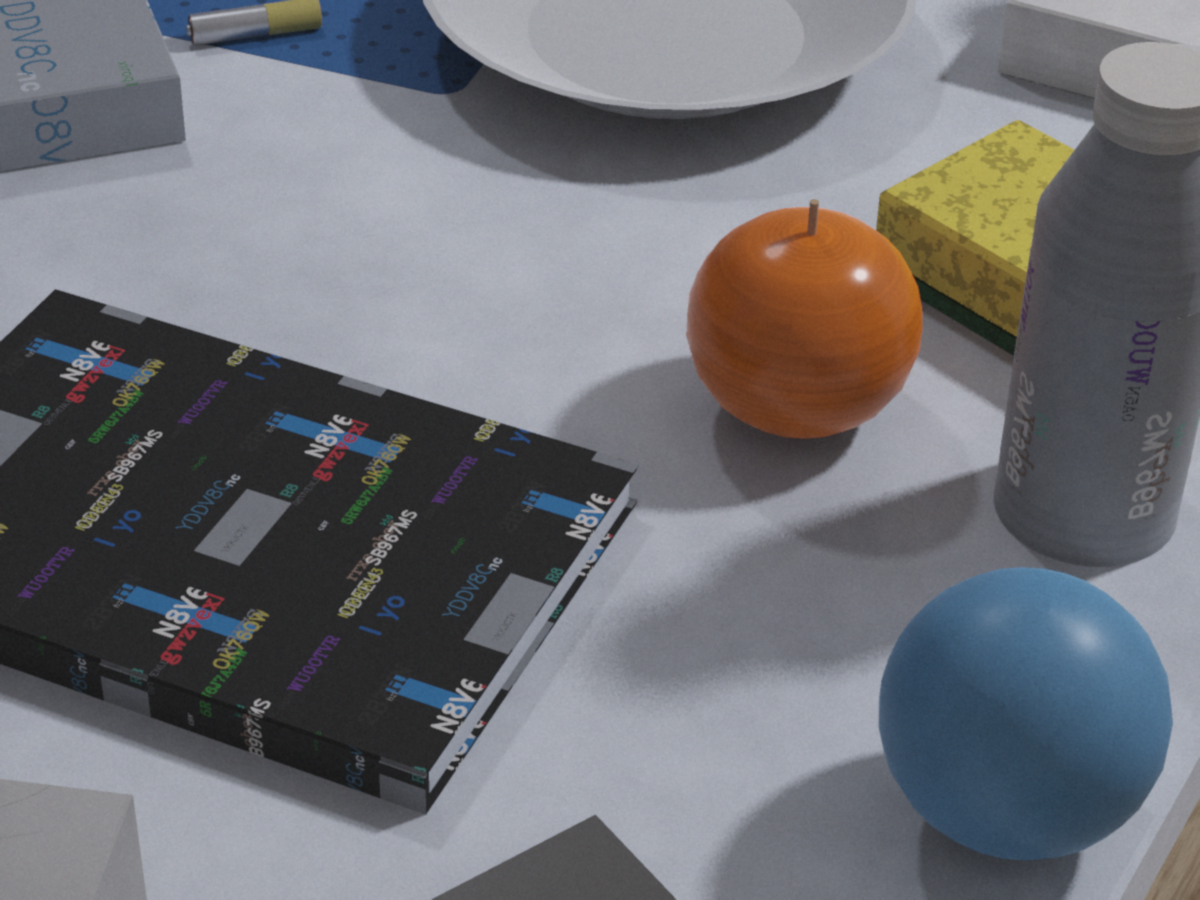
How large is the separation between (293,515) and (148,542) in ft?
0.124

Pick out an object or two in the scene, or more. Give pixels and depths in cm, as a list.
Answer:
- bottle [1111, 326]: 64.8 cm
- ball [1025, 713]: 57.4 cm

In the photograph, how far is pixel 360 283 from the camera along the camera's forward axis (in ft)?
2.584

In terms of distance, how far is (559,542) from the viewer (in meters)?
0.679

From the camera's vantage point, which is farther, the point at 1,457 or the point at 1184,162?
the point at 1,457

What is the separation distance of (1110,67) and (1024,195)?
148 millimetres

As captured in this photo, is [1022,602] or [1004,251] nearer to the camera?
[1022,602]

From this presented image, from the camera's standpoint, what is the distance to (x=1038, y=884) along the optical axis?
2.005 ft

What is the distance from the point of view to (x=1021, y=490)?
2.279ft

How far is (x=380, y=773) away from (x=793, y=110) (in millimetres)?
329

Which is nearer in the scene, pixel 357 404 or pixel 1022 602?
pixel 1022 602

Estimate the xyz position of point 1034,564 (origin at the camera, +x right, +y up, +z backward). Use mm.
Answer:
(115, -30, -697)

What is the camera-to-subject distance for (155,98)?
0.830m

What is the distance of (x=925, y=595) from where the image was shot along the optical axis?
68.7 cm

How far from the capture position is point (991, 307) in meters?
0.763

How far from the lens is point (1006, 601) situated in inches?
23.15

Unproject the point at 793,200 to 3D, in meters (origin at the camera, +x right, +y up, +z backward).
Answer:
(0.060, 0.078, -0.826)

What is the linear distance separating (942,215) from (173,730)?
0.276 metres
